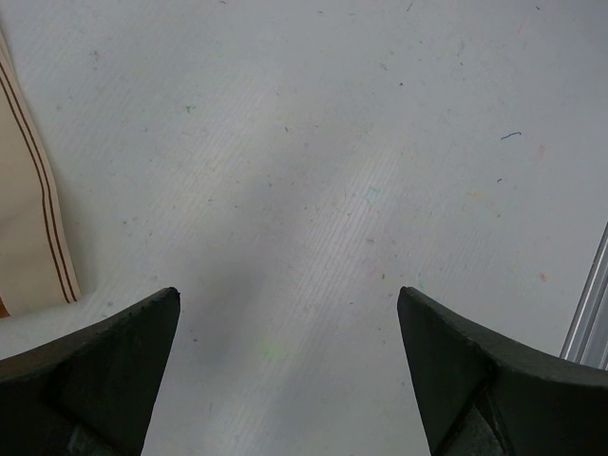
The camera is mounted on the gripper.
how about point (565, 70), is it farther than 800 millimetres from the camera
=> no
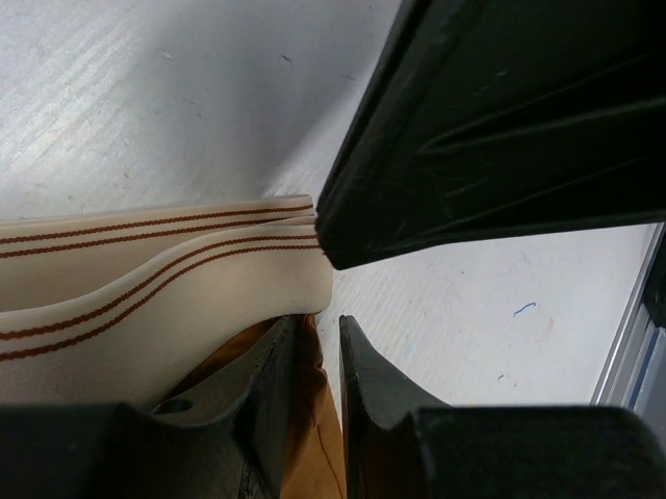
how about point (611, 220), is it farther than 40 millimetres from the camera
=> yes
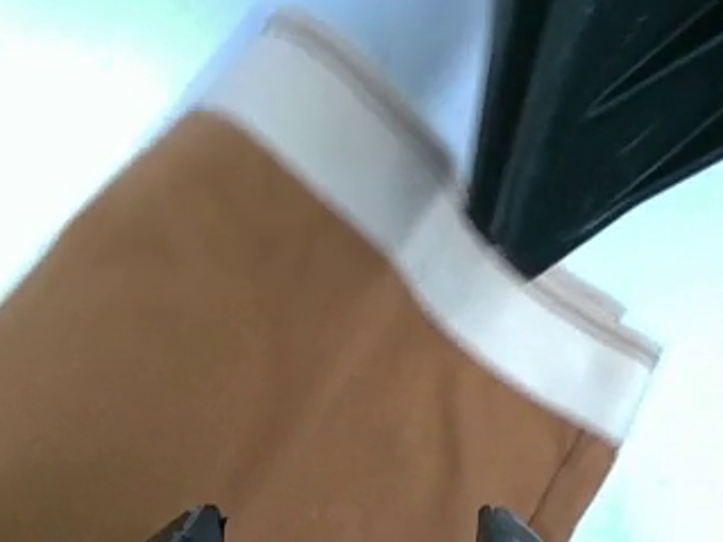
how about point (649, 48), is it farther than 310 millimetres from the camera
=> no
